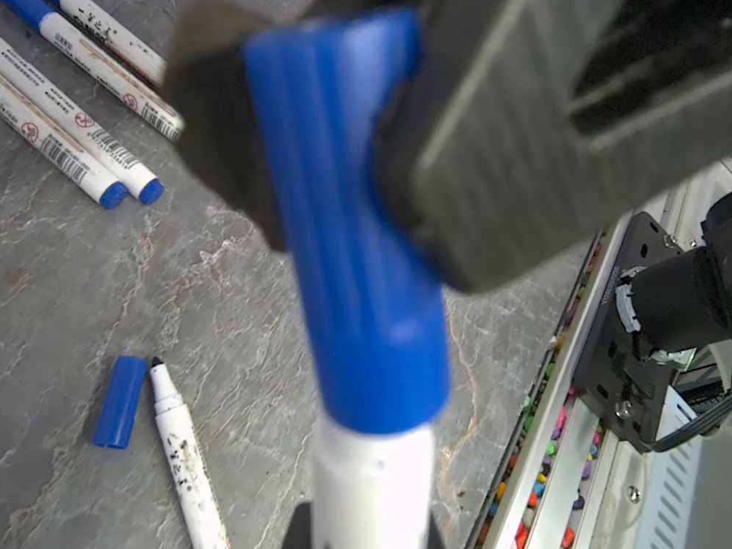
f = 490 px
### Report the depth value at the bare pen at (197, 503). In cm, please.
20.4 cm.

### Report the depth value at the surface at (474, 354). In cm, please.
31.5 cm.

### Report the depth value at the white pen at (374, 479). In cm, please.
5.3 cm.

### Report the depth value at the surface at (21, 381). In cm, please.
19.9 cm.

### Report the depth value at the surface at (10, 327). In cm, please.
20.3 cm.

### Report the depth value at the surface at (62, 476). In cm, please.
19.6 cm.

